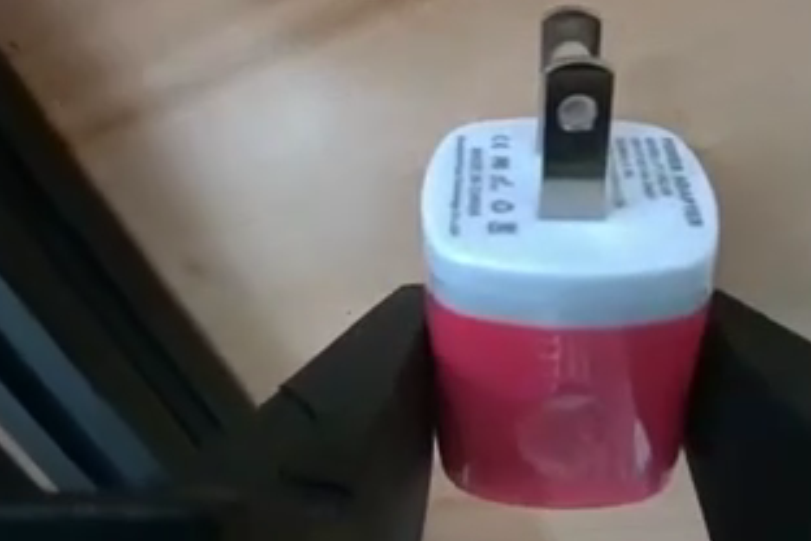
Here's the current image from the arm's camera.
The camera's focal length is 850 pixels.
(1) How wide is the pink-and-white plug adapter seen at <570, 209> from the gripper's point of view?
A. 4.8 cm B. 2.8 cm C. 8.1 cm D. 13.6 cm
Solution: B
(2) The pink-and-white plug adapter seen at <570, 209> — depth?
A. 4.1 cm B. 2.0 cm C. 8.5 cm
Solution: C
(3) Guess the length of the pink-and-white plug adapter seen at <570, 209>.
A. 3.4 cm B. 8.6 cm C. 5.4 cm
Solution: C
